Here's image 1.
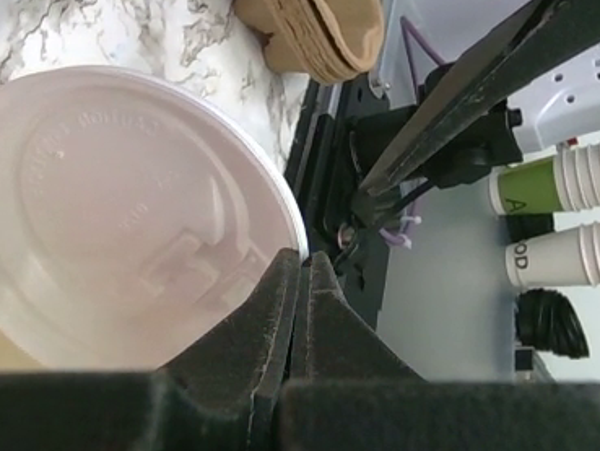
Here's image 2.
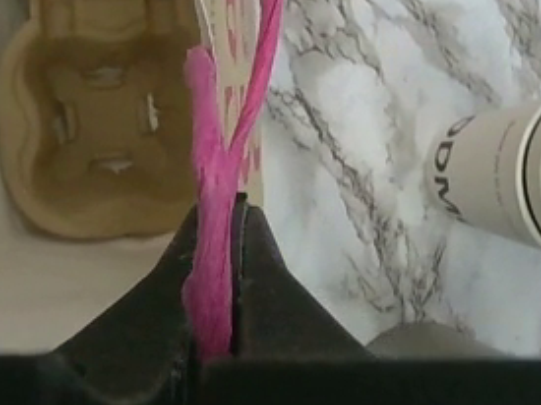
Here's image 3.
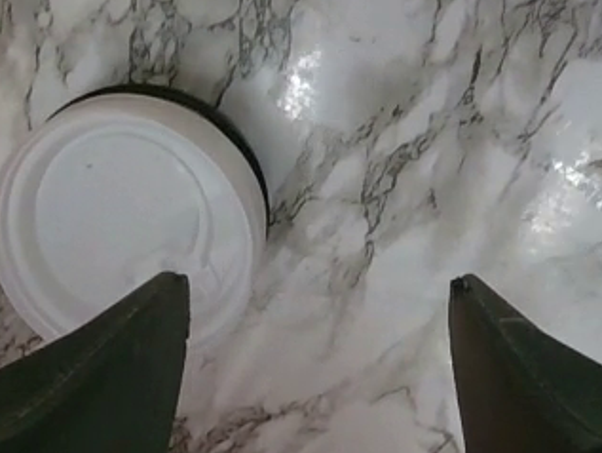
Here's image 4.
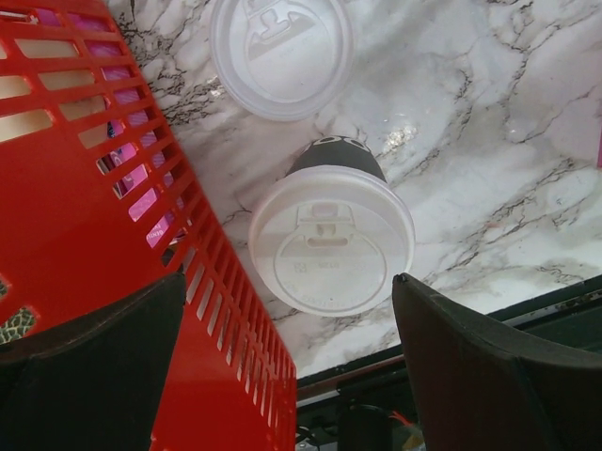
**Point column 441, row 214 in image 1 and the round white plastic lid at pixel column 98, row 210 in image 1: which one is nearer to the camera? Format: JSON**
{"answer": "round white plastic lid at pixel column 98, row 210 in image 1"}

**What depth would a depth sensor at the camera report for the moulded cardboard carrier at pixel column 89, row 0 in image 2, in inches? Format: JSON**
{"answer_in": 13.1}

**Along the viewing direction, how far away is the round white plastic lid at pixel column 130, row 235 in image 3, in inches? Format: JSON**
{"answer_in": 10.5}

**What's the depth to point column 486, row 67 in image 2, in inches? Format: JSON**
{"answer_in": 18.5}

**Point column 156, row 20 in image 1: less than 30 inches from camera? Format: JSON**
{"answer": true}

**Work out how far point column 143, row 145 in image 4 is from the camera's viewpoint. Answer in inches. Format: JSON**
{"answer_in": 9.4}

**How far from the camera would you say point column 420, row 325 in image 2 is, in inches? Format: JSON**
{"answer_in": 18.2}

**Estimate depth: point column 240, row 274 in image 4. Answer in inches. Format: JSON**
{"answer_in": 13.0}

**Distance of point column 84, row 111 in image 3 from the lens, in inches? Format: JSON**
{"answer_in": 9.8}

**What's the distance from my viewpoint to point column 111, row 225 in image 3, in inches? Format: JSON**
{"answer_in": 10.5}

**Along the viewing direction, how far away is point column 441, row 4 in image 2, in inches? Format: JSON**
{"answer_in": 18.0}

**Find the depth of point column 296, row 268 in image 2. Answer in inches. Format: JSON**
{"answer_in": 17.4}

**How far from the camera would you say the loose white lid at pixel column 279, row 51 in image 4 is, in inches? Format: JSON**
{"answer_in": 9.8}

